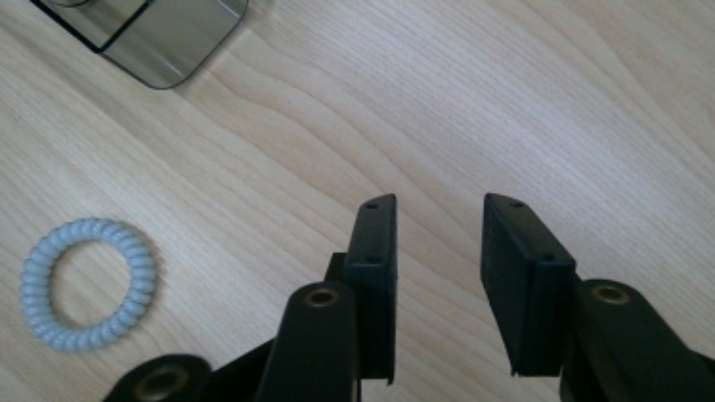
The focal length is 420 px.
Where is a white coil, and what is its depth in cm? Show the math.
Location: (69, 339)
Endpoints: (75, 222), (100, 346)
Apparent size = sqrt((100 - 75)**2 + (346 - 222)**2) = 126 px
Real size ~ 5.1 cm
Depth = focal length * real size / apparent size = 420 * 5.1 / 126 = 17.0 cm
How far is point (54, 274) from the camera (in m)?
0.173
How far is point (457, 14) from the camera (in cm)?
19.4
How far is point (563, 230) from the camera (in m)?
0.181
